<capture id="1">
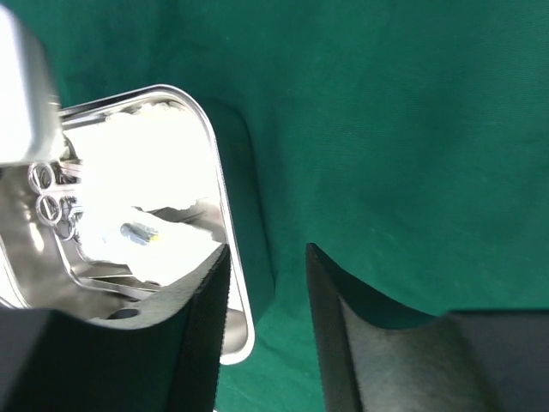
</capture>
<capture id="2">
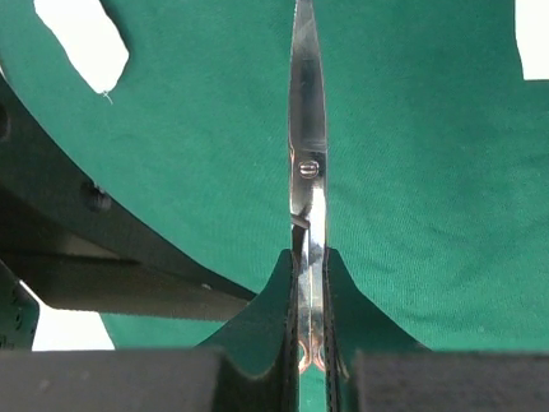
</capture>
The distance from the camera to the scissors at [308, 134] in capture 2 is 120 mm.
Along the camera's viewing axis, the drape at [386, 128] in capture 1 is 160 mm out.
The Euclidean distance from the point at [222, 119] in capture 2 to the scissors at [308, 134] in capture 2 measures 170 mm.
